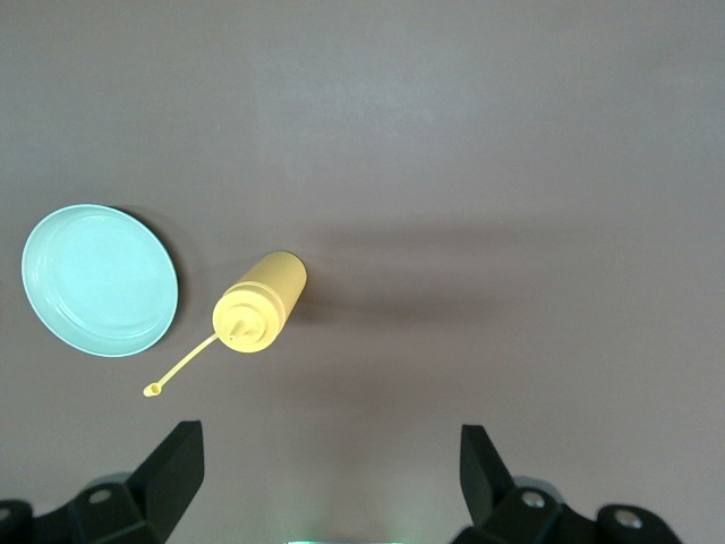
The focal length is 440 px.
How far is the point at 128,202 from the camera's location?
1.774 feet

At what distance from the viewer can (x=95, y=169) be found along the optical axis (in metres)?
0.532

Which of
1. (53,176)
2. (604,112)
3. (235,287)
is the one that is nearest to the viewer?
(235,287)

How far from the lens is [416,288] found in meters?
0.551

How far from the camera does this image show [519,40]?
472mm

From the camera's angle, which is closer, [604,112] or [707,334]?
[604,112]

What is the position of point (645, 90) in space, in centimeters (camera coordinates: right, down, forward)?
(30.9, -20.3, 47.9)

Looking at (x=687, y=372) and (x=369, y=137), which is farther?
(x=687, y=372)

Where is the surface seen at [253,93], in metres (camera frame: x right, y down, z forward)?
(-0.128, -0.207, 0.501)

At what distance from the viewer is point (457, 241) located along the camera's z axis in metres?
0.533

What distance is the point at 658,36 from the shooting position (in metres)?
0.465

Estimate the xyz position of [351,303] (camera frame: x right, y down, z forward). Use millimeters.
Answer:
(-17, 37, 560)

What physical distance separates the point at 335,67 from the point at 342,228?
0.182 m

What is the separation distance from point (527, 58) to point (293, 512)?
26.82 inches

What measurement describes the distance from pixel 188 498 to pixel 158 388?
270mm

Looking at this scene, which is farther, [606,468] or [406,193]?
[606,468]

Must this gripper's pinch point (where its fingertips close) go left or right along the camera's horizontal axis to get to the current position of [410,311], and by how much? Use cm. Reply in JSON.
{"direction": "right", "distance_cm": 6.9}

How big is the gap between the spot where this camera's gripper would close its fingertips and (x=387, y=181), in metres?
0.395

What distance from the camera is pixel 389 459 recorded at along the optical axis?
61.9cm

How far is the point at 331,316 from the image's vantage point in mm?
567

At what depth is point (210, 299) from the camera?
1.866 ft

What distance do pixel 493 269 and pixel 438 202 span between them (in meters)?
0.107

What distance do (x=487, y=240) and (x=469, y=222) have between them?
32 millimetres

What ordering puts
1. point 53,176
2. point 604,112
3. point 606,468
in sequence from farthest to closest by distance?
point 606,468 → point 53,176 → point 604,112

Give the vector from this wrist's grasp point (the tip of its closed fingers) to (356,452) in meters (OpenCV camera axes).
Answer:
(-0.002, 0.194, 0.455)

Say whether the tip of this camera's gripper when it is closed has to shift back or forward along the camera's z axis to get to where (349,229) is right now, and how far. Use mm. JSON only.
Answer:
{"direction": "forward", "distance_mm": 372}

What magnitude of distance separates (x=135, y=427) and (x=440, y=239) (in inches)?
19.90
